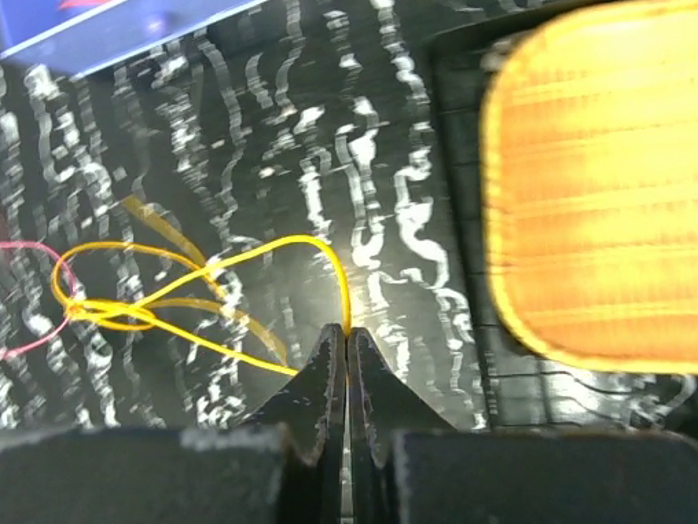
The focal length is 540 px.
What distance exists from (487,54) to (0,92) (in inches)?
17.76

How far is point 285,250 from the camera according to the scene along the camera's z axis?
1.392 feet

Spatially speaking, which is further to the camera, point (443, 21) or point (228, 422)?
point (443, 21)

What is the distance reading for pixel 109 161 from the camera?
0.471 m

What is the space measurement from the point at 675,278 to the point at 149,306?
1.322 feet

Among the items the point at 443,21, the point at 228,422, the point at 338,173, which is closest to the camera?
the point at 228,422

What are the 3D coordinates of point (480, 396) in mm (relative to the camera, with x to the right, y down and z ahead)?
(95, 97, 386)

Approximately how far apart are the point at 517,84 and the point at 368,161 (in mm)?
125

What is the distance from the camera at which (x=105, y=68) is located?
1.507ft

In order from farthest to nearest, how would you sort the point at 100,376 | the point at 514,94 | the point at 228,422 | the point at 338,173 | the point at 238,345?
the point at 100,376, the point at 238,345, the point at 338,173, the point at 514,94, the point at 228,422

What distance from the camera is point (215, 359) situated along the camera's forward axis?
0.460 meters

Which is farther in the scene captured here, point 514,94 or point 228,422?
point 514,94

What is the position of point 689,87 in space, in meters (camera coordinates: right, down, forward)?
(0.180, -0.092, 0.282)

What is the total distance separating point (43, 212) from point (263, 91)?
0.254 m

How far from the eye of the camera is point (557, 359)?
0.307 m

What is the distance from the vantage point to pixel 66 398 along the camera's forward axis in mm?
526

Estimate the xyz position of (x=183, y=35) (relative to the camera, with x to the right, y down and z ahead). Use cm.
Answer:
(-13.2, -18.1, 43.0)

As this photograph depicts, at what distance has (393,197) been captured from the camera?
1.277 feet

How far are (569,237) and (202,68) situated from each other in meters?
0.305

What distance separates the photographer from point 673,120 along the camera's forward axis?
0.947 ft

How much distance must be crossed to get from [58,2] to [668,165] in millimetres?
479

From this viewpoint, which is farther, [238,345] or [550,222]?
[238,345]

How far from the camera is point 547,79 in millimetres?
297
